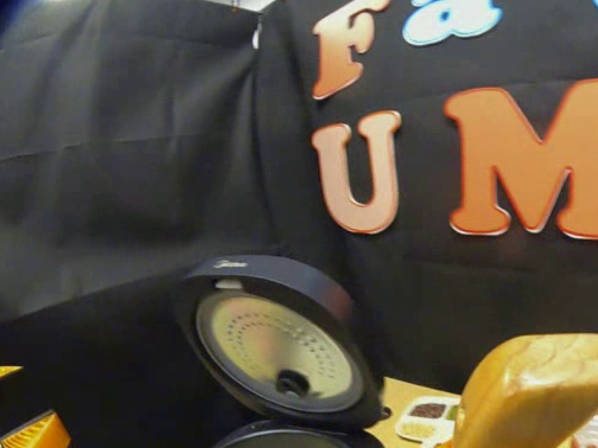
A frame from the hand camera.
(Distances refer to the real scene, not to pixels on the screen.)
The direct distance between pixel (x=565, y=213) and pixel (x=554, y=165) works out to 9.2 cm.
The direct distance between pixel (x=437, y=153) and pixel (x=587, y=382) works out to 66.4 cm.
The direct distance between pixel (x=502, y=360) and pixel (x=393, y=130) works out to 72.4 cm.
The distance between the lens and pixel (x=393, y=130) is 73.8 cm.
